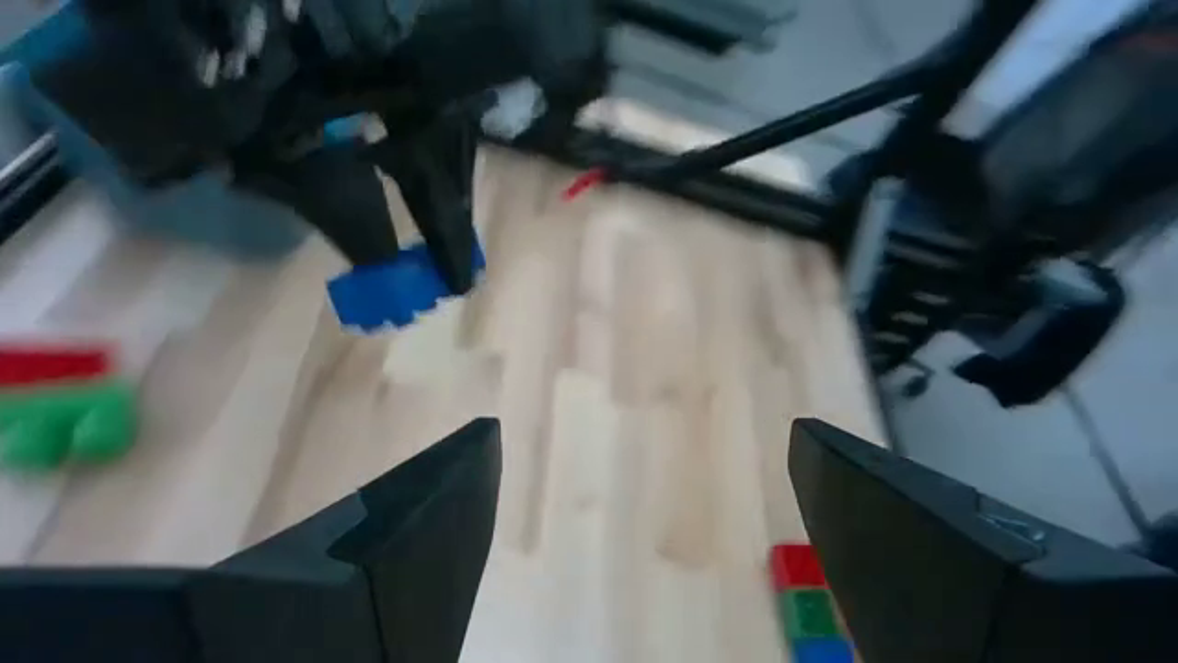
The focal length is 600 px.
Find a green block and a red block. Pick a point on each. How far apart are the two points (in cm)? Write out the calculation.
Green block: at (63, 420), depth ≈ 33.2 cm
Red block: at (796, 568), depth ≈ 42.6 cm
Gap across the image ≈ 45.9 cm
Depth gap = 42.6 - 33.2 = 9.4 cm
Distance = √(gap across the image² + depth gap²) = √(45.9² + 9.4²) = 46.9 cm
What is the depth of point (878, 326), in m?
0.845
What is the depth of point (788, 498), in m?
0.489
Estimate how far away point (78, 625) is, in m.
0.036
